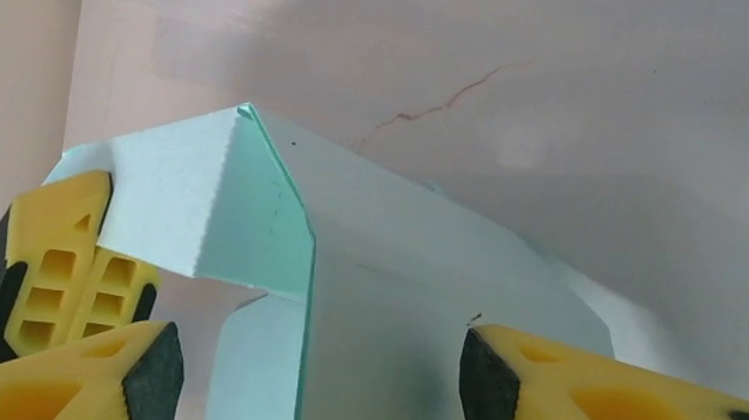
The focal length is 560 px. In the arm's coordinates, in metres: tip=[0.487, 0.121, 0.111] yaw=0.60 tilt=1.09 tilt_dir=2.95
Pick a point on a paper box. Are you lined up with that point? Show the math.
Paper box: pixel (401, 251)
Where the gripper would land if lowered straight down: (356, 345)
Offset right in the picture ≈ 0.000 m
Offset up in the picture ≈ 0.017 m
Picture right, in the arm's axes = (cos(yaw), sin(yaw)) = (cos(0.60), sin(0.60)) = (0.825, 0.565)
Picture up, in the arm's axes = (-sin(yaw), cos(yaw)) = (-0.565, 0.825)
Move = offset right * picture right + offset up * picture up = 0.000 * (0.825, 0.565) + 0.017 * (-0.565, 0.825) = (-0.010, 0.014) m
New position = tip + move = (0.487, 0.121) + (-0.010, 0.014) = (0.477, 0.135) m
Distance to move = sqrt((-0.010)^2 + 0.014^2) = 0.017 m
Lined up (within 0.02 m)? 0.017 < 0.02, so yes
